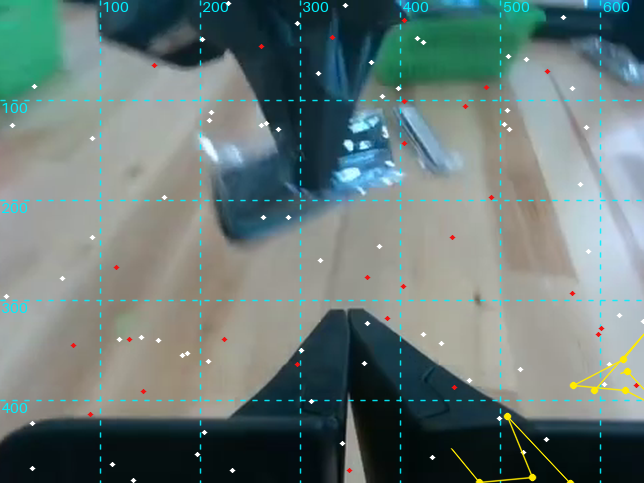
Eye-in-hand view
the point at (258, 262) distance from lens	9 inches
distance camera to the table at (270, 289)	9 inches
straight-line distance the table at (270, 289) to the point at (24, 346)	5 inches
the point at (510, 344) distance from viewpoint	8 inches
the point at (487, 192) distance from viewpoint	11 inches
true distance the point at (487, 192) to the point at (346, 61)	7 inches
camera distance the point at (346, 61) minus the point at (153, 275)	-3 inches
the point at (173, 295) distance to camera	9 inches
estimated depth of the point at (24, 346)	8 inches
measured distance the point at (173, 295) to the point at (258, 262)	2 inches
